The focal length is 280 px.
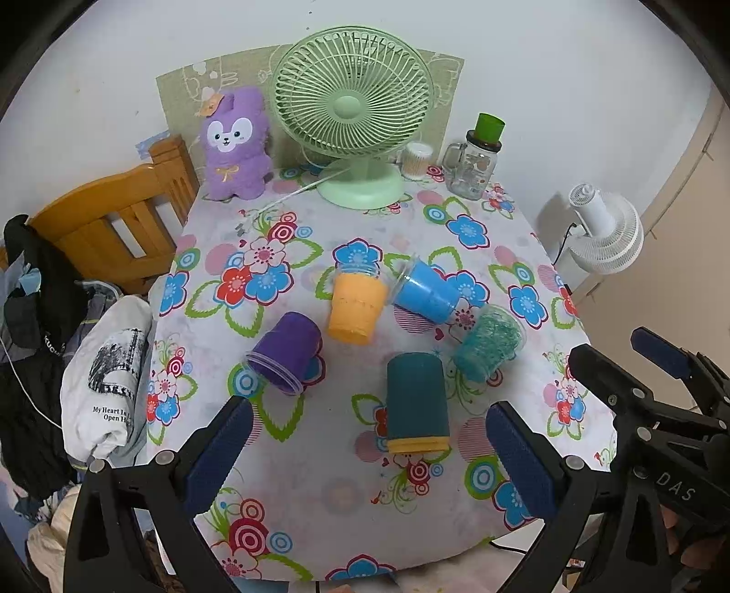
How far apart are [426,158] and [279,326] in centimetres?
44.6

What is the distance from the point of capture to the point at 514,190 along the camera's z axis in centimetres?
69.0

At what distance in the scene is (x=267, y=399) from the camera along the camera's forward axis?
0.312 m

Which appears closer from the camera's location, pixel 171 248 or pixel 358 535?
pixel 358 535

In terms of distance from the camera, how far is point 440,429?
0.261m

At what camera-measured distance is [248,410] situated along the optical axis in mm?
107

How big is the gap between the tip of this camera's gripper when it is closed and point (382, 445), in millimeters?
203

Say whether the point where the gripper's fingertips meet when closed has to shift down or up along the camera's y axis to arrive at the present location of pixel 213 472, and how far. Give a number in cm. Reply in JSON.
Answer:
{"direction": "down", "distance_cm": 1.8}

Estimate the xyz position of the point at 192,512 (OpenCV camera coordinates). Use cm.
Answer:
(-5.2, 5.8, 5.6)

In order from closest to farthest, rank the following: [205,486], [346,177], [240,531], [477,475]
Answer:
[205,486]
[240,531]
[477,475]
[346,177]

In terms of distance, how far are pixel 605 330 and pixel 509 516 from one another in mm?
1356

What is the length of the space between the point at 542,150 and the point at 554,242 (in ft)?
1.624

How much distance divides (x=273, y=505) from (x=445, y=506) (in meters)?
0.197

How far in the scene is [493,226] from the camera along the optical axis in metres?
0.497

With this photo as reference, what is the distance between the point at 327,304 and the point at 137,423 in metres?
0.436

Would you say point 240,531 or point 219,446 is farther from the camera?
point 240,531

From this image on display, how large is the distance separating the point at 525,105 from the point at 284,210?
610 millimetres

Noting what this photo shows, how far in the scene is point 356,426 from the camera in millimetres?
307

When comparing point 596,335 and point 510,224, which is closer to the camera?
point 510,224

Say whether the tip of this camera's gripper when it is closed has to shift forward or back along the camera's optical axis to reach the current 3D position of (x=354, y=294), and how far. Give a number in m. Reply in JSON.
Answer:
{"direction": "forward", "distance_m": 0.189}

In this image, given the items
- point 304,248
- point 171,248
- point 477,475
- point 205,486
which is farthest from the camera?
point 171,248

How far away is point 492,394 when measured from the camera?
336 mm

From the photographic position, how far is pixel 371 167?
20.29 inches

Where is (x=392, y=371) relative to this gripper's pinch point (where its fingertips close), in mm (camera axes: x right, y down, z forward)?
(27, 24, 172)

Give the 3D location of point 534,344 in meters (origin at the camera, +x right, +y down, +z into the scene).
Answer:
(0.257, 0.041, 0.377)

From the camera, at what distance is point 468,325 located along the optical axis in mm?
384

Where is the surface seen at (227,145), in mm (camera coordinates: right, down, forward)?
(-248, -306, 382)
